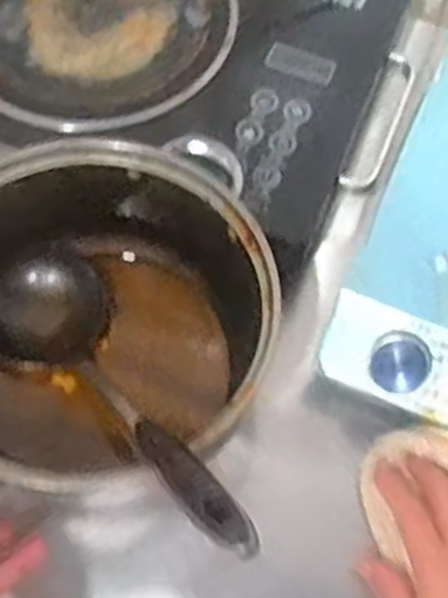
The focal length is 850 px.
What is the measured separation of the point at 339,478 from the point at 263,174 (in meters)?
0.223

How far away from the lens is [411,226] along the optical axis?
1.974ft

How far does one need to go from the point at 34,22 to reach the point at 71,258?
196 millimetres

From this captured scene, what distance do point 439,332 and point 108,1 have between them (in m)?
0.365

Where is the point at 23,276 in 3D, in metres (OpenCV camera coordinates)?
(-0.141, -0.015, 0.599)

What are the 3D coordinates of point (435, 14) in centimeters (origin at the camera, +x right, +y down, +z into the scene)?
(18.8, -25.1, 78.0)

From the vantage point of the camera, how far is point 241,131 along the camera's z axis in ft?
2.102

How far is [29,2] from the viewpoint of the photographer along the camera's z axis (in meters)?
0.677

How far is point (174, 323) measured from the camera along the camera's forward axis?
0.619m

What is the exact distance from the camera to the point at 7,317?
0.592 meters

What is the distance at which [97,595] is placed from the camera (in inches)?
21.22

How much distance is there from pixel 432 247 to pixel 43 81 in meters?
0.314

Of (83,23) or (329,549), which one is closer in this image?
(329,549)

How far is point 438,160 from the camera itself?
626 mm

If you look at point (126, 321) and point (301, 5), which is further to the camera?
point (301, 5)

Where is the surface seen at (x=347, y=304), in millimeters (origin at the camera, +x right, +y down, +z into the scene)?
(85, 5, 584)

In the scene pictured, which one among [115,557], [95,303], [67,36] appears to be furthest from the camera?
[67,36]

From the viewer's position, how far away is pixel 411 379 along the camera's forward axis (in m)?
0.560

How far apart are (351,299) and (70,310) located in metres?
0.197

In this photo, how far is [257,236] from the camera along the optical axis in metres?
0.544

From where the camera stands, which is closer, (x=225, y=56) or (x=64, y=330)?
(x=64, y=330)

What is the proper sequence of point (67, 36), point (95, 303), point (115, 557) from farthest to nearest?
point (67, 36)
point (95, 303)
point (115, 557)

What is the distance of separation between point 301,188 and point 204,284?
99 millimetres
